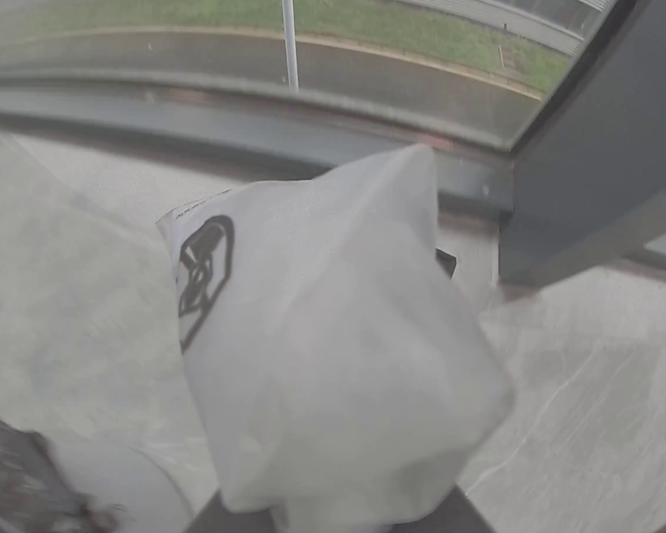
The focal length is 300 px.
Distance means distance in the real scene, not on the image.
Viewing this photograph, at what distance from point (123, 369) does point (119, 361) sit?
0.011 meters

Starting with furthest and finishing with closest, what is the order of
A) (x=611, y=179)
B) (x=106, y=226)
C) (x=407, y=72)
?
(x=106, y=226), (x=407, y=72), (x=611, y=179)

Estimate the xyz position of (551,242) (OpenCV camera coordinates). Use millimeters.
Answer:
(212, -17, 258)

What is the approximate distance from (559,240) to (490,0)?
22.7cm

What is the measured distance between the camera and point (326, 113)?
347mm

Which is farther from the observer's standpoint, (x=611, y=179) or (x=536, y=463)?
(x=536, y=463)

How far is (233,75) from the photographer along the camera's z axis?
0.331 metres

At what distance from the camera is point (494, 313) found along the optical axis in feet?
1.115

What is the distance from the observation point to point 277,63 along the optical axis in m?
0.305

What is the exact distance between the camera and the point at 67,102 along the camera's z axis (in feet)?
1.153

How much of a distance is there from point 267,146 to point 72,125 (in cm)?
34.9

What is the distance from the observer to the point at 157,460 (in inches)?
11.29

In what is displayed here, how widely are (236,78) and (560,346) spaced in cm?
54.0

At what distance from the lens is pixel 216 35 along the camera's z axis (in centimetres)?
27.6

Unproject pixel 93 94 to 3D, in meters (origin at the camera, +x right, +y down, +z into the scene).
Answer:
(-0.386, -0.259, 0.355)

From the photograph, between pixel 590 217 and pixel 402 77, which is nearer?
pixel 590 217

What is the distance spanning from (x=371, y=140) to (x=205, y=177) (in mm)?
221

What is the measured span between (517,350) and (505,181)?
204 millimetres

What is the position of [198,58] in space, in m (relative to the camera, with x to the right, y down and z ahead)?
(-0.175, -0.259, 0.310)

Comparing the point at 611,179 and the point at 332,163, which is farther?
the point at 332,163

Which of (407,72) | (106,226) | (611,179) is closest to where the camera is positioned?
(611,179)

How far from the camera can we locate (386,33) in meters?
0.243

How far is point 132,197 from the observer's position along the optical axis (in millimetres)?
362
